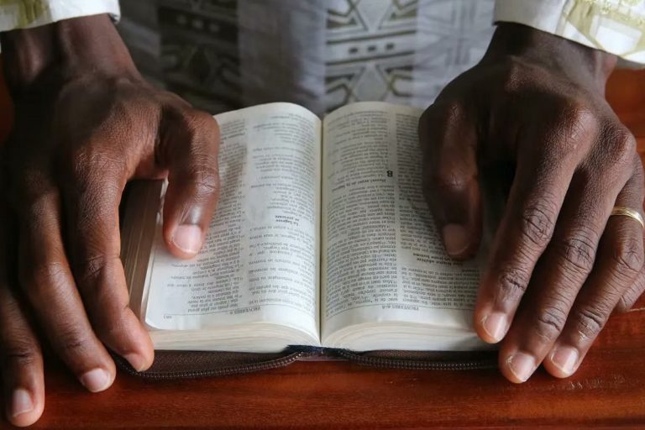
The real-world distance between the bible page at pixel (383,228) and the open bible at pixel (306,243) is approximately 34 mm.
In this image, the depth of the open bible at pixel (306,243) is roughly 470 mm.
